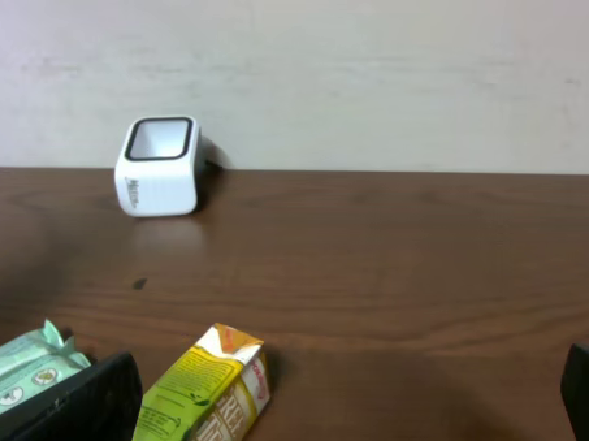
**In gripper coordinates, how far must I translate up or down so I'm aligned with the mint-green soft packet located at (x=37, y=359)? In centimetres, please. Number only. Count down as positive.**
11.7

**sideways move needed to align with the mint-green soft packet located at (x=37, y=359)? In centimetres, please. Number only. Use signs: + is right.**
-20.0

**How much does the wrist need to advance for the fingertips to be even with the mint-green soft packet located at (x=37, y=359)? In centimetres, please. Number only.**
14.0

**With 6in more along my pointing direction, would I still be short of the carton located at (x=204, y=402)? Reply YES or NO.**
NO

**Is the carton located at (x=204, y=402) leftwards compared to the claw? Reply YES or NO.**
YES

